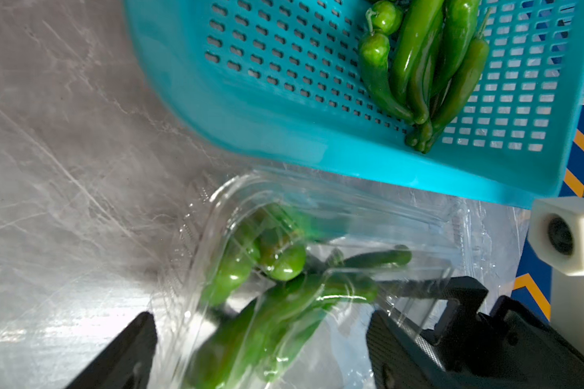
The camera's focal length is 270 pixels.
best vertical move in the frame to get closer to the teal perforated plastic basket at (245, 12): up
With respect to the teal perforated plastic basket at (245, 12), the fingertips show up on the right side of the frame.
